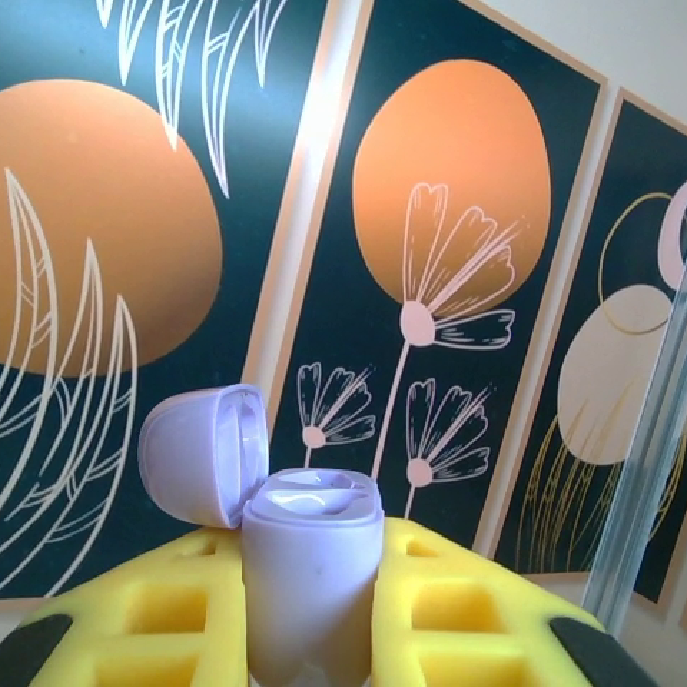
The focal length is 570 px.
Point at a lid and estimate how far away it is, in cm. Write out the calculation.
Location: (205, 458)
Opposite edges: (201, 391), (206, 525)
Apparent span = √((206 - 201)² + (525 - 391)²) = 134 px
Physical span ≈ 1.9 cm
Distance from the camera = focal length × physical span / apparent span = 570 × 1.9 / 134 = 8.1 cm
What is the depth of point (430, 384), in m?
0.621
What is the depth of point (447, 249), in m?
0.595
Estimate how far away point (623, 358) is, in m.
0.757
